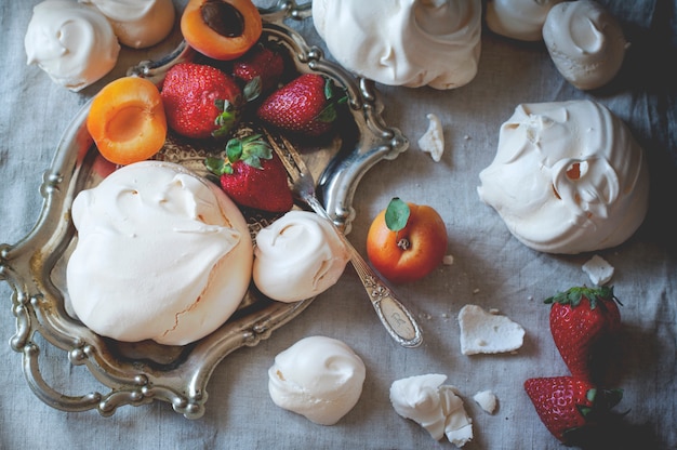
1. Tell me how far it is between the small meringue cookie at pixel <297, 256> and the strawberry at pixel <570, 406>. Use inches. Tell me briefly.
Around 6.8 inches.
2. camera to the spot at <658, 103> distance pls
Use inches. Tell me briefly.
Somewhere near 27.1 inches.
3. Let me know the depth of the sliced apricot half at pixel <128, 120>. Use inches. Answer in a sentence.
The sliced apricot half at pixel <128, 120> sits about 25.3 inches away.
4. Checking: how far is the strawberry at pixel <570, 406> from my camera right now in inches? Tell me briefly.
Looks like 24.8 inches.
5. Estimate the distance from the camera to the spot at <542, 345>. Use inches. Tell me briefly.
It's 26.2 inches away.
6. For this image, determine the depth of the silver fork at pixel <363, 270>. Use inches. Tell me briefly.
Approximately 25.5 inches.
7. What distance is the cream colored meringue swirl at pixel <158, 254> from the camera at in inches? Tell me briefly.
I'd say 24.0 inches.
